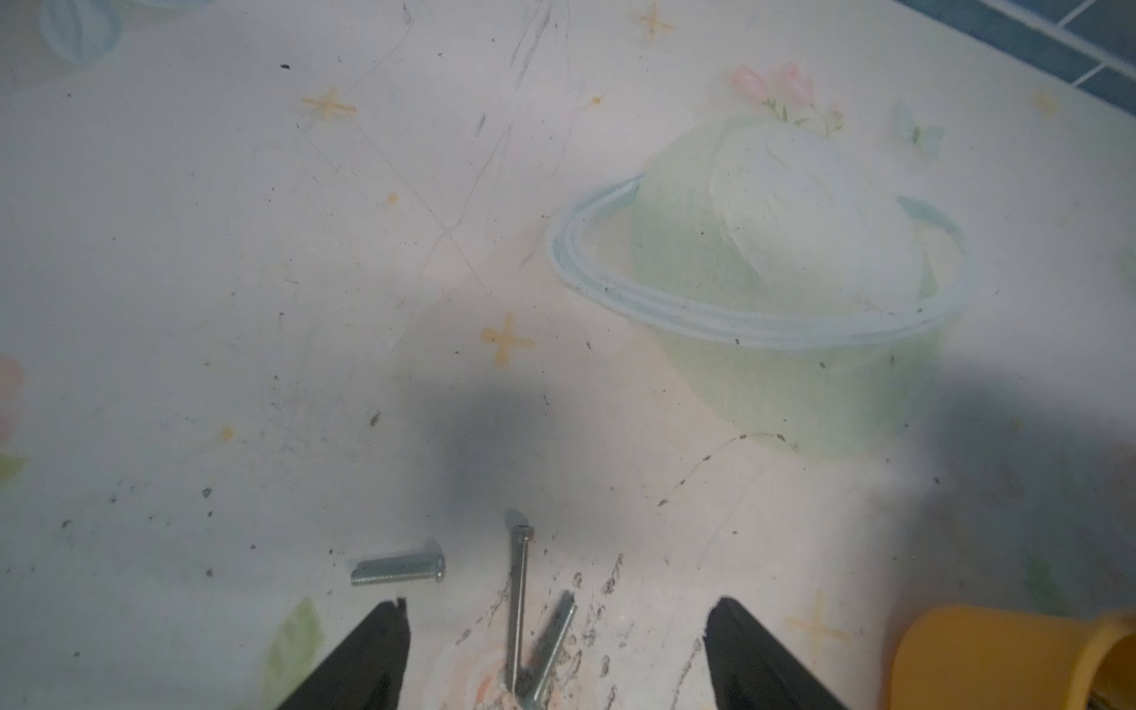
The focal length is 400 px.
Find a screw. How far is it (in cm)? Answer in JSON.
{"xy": [408, 568], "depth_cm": 14.7}
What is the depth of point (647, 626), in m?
0.163
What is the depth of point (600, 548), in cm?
16.7
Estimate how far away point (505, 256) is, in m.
0.188
